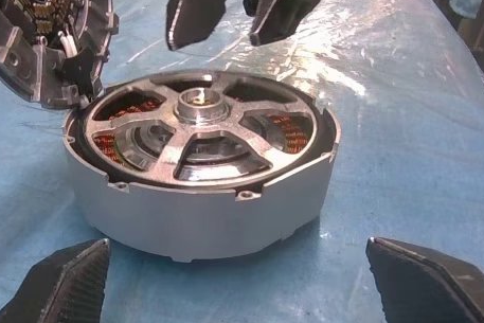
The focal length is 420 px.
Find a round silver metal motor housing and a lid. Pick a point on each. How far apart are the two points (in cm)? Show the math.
Round silver metal motor housing: pixel (198, 165), depth: about 12.5 cm
Lid: pixel (40, 20), depth: about 13.5 cm
Gap in the image plane: about 7.1 cm
Depth gap = 13.5 - 12.5 = 1.0 cm
Distance = sqrt(gap in the image plane^2 + depth gap^2) = sqrt(7.1^2 + 1.0^2) = 7.2 cm
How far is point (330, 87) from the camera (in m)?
0.258
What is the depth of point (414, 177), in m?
0.179
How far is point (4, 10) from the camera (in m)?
0.119
